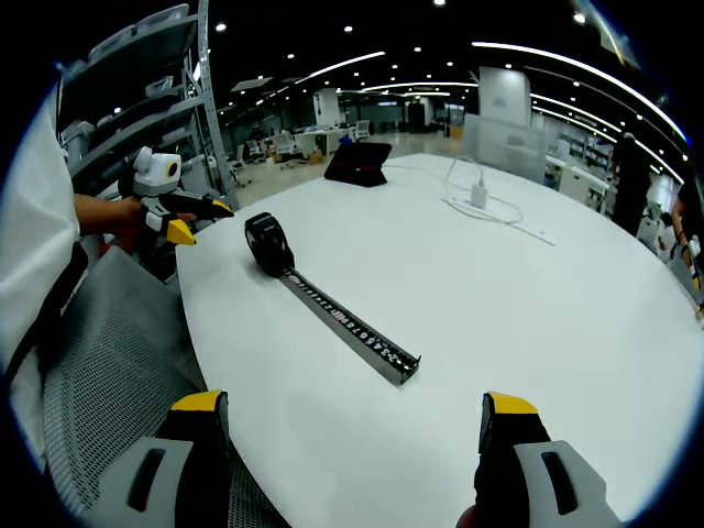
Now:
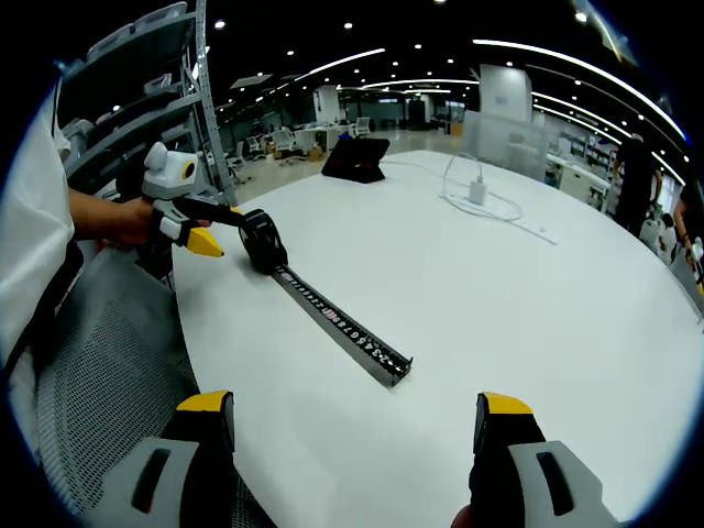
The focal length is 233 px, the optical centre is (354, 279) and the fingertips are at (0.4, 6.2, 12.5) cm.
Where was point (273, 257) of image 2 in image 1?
[280, 260]
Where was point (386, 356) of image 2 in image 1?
[395, 356]
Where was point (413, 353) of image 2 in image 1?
[419, 353]
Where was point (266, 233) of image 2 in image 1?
[273, 236]
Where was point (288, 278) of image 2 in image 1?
[295, 281]
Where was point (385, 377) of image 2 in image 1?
[394, 376]
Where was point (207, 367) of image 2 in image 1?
[215, 367]
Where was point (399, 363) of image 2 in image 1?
[407, 362]
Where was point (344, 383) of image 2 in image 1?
[353, 382]
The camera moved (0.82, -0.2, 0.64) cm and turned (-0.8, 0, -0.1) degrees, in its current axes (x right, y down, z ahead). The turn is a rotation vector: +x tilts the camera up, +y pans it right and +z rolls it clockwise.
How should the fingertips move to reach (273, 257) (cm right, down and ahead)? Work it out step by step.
Match in image 1: (280, 260)
Lens distortion: small
With the camera's turn undone = (280, 260) rotated by (0.8, 0, 0.1) degrees = (280, 257)
Parallax in x = 280 - 273 = 7 px, too small to triangulate
Depth ~ 31.4 cm
Right of the camera ~ -11.4 cm
Down from the camera ~ -3.0 cm
Offset = (right, down, depth) - fingertips = (-11.4, -3.0, 31.4) - (0.4, 6.2, 12.5) = (-11.8, -9.2, 18.9) cm
If I closed now, would that point be between the fingertips? no
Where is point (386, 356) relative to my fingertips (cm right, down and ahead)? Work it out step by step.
Match in image 1: (395, 356)
Lens distortion: small
With the camera's turn undone = (395, 356) rotated by (0.8, 0, 0.1) degrees = (395, 352)
Parallax in x = 395 - 386 = 9 px, too small to triangulate
Depth ~ 19.7 cm
Right of the camera ~ 2.8 cm
Down from the camera ~ 6.9 cm
Offset = (right, down, depth) - fingertips = (2.8, 6.9, 19.7) - (0.4, 6.2, 12.5) = (2.4, 0.7, 7.2) cm
If I closed now, would that point be between the fingertips? no
